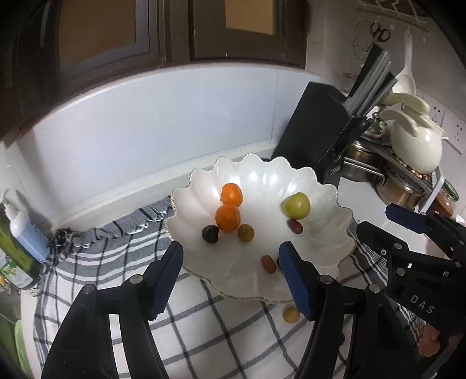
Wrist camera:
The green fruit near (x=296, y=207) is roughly 5 cm across.
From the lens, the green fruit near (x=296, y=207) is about 29 cm away.
